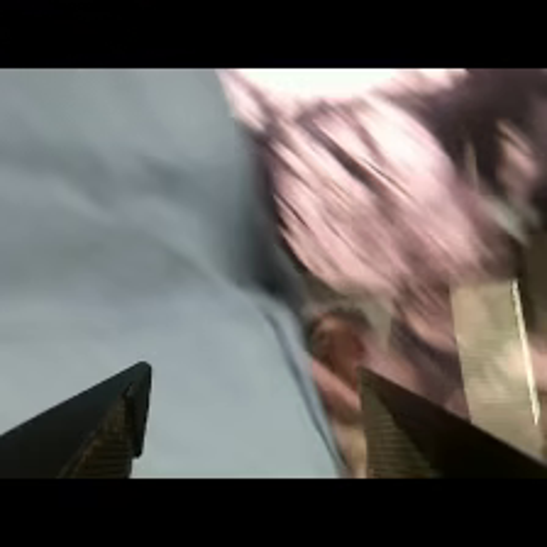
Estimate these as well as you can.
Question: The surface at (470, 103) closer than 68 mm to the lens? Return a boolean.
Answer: false

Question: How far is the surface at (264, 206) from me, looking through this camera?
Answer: ~20.4 cm

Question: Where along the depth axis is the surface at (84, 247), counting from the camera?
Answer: ~23.4 cm

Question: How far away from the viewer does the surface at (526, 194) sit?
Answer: ~18.2 cm

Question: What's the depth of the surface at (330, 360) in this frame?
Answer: ~25.7 cm

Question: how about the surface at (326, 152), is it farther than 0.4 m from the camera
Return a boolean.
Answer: false

